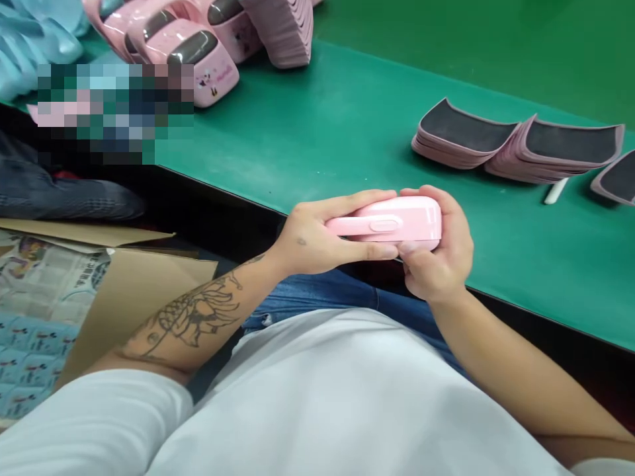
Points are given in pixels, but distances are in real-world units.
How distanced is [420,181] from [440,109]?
11.7 centimetres

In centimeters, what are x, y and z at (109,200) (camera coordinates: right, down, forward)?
(-54.2, -12.9, 54.7)

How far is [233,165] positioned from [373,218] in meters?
0.26

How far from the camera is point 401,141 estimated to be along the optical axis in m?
0.31

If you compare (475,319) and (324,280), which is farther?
(324,280)

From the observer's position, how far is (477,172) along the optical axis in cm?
30.3

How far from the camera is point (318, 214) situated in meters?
0.19

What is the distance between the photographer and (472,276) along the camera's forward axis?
285mm

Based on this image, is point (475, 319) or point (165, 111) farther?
point (165, 111)

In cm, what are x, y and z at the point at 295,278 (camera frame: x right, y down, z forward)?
(-4.4, 10.6, 41.0)

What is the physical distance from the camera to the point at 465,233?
19.3cm

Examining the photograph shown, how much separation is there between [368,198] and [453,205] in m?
0.08

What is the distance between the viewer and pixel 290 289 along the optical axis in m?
0.40

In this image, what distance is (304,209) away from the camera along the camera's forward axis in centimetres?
18.9

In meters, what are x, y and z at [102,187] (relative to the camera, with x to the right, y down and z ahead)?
(-0.570, -0.176, 0.556)

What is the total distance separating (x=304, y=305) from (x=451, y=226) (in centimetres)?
30.6

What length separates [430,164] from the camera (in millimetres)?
309

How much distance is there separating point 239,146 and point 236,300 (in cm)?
30.5

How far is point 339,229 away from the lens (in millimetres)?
194

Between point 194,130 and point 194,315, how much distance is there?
0.37m
